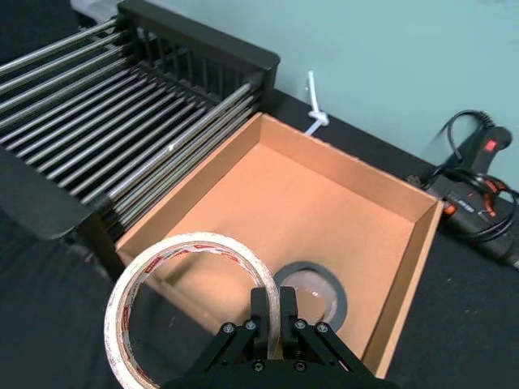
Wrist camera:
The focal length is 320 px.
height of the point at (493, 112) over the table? Its height is 7.8 cm.
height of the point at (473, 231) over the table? Its height is 2.3 cm.
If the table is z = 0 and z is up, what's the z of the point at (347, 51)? It's 7.9 cm up.
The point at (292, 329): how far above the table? It's 10.8 cm up.
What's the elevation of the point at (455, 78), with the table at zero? It's 9.5 cm up.
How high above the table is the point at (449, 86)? It's 8.6 cm up.
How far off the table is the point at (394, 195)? Its height is 2.1 cm.
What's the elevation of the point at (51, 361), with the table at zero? Its height is 0.0 cm.
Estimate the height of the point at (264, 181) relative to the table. Its height is 0.0 cm.
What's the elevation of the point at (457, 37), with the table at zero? It's 12.9 cm up.
